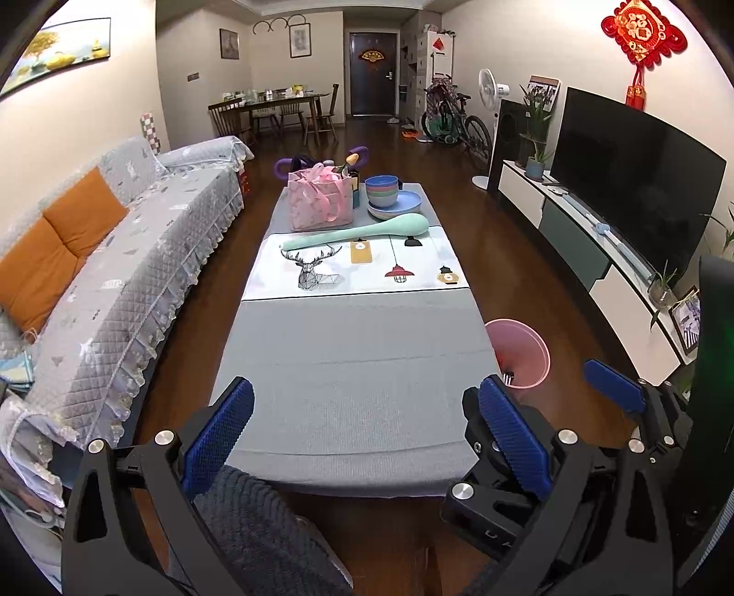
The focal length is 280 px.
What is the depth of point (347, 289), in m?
0.710
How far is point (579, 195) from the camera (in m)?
1.196
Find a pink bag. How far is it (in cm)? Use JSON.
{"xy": [321, 201], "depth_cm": 79.2}
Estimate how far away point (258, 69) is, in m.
3.271
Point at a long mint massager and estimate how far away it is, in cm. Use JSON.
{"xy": [358, 231], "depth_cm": 85.8}
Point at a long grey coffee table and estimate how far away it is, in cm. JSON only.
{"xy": [358, 367], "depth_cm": 55.0}
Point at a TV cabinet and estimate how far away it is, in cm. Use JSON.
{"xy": [597, 256], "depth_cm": 97.7}
